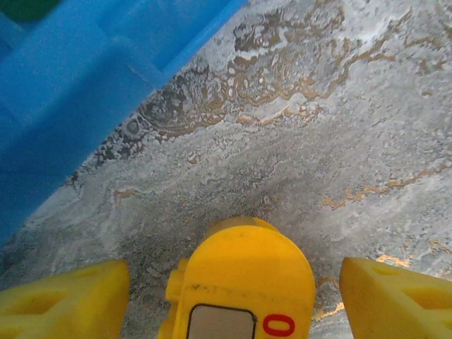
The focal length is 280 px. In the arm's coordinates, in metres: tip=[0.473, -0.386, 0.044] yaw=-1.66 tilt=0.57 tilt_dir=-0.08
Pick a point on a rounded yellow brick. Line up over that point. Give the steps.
Rounded yellow brick: at (244, 275)
Going straight down, the gripper lands at: (233, 274)
Error right in the picture ≈ 0.003 m
Error up in the picture ≈ 0.003 m
Picture right, in the arm's axes = (cos(yaw), sin(yaw)) = (cos(-1.66), sin(-1.66)) = (-0.089, -0.996)
Picture up, in the arm's axes = (-sin(yaw), cos(yaw)) = (0.996, -0.089)
Move = error right × picture right + error up × picture up = 0.003 × (-0.089, -0.996) + 0.003 × (0.996, -0.089) = (0.003, -0.003) m
New position = tip + move = (0.473, -0.386) + (0.003, -0.003) = (0.476, -0.389) m
Distance to move = √(0.003² + (-0.003)²) = 0.004 m
Lined up already (within 0.02 m)? 0.004 < 0.02, so yes
